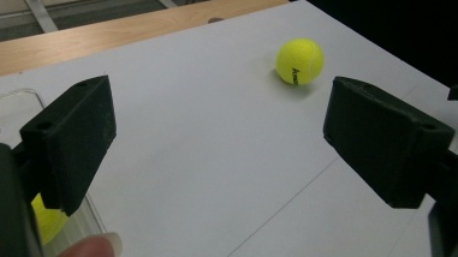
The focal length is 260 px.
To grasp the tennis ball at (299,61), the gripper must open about 6.2 centimetres.
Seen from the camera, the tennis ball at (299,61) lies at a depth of 35.0 centimetres.
